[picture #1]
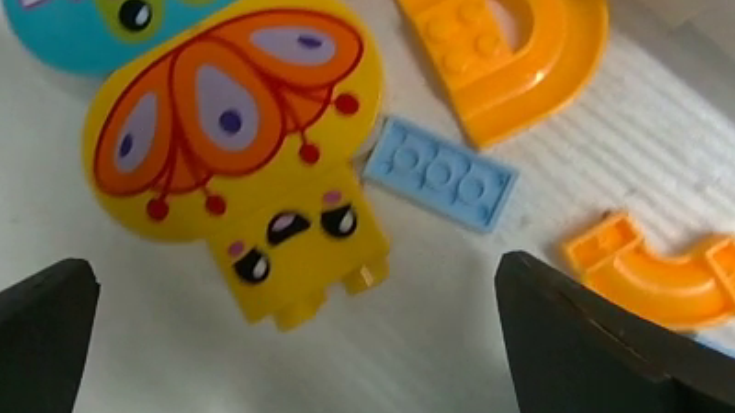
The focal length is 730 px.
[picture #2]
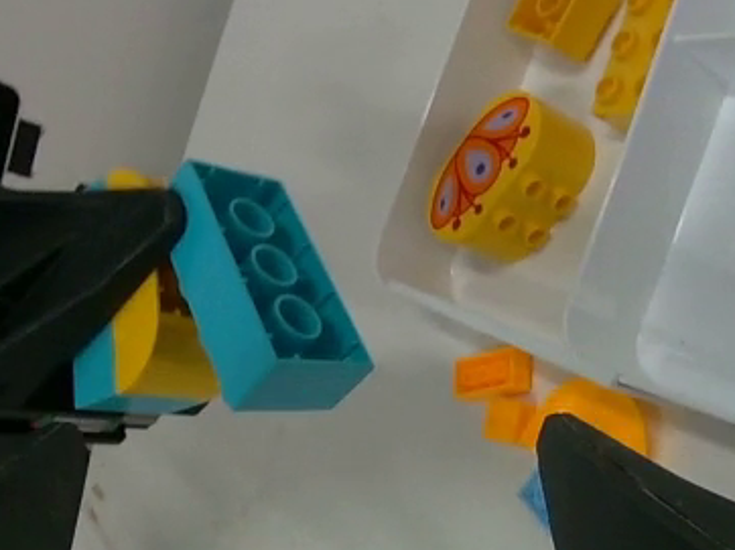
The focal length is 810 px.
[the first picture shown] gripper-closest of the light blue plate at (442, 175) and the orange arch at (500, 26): The light blue plate.
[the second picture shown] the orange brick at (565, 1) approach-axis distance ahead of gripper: 204 mm.
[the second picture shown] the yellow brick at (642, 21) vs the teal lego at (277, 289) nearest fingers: The teal lego.
